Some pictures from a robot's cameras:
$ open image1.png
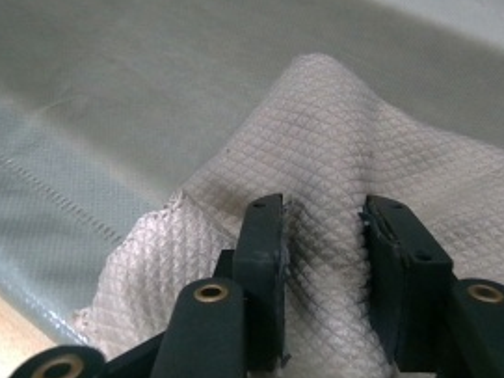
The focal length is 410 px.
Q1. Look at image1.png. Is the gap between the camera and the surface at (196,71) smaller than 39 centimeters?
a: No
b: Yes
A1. b

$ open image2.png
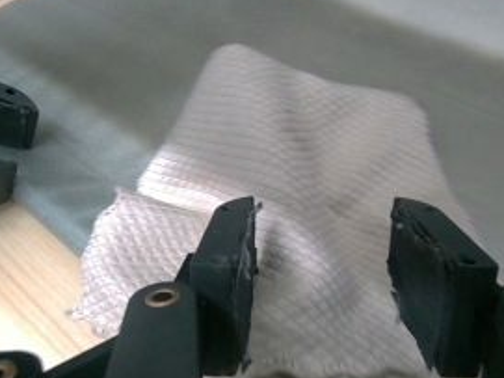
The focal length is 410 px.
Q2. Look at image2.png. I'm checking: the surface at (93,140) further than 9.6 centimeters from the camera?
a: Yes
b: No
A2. a

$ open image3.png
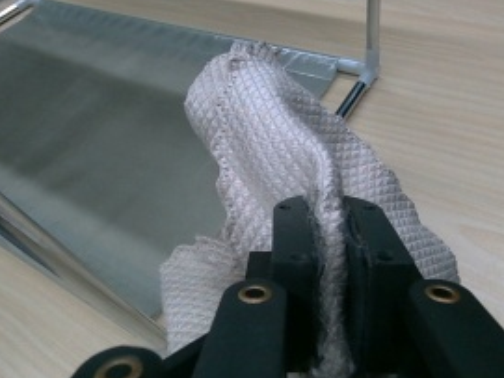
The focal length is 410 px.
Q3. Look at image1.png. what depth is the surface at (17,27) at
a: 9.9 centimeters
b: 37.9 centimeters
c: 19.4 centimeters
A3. c

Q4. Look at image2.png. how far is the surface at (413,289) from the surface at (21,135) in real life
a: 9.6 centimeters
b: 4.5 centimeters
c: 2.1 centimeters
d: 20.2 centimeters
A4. d

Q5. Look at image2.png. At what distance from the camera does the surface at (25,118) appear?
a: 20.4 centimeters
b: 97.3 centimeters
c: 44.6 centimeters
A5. a

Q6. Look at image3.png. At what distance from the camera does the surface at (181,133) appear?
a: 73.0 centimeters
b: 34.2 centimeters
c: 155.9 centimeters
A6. b

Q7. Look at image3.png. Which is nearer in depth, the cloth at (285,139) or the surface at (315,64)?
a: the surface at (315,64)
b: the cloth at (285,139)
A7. b

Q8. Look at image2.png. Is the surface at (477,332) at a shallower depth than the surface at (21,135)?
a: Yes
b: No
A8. a

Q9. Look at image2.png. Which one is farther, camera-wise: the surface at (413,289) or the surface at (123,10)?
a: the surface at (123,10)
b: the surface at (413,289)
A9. a

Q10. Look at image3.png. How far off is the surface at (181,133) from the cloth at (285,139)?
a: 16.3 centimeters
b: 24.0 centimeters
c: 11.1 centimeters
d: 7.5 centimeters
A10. b

